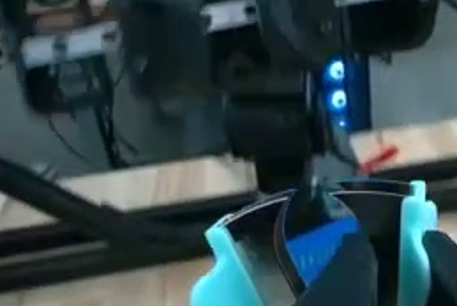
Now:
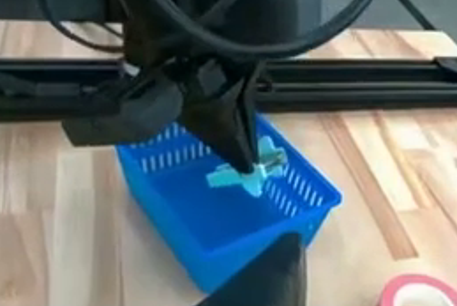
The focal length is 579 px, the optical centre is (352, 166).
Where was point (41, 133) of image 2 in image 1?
[191, 273]
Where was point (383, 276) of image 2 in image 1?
out of view
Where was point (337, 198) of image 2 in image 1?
out of view
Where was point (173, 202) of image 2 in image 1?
out of view
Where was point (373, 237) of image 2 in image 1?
out of view
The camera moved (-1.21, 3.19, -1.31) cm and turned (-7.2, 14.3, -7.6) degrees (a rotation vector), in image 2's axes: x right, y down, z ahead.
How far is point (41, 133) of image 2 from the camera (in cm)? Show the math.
Match in image 1: (191, 273)
Lens distortion: small
Corrected for the turn = (191, 273) rotated by (7.2, -14.3, 7.6) degrees = (14, 172)
Disparity in y = 172 - 133 = 39 px
Pixels from centre = 172 - 166 = 6 px
Depth = (focal length × move down - pixels from centre × move ahead) / disparity = (579 × 3.19 - 6 × (-1.31)) / 39 = (1847.01 - (-7.86)) / 39 = 1854.87 / 39 = 47.6 cm
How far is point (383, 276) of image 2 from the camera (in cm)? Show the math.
Match in image 1: out of view, so can't triangulate
Depth by eye ≈ 43.2 cm
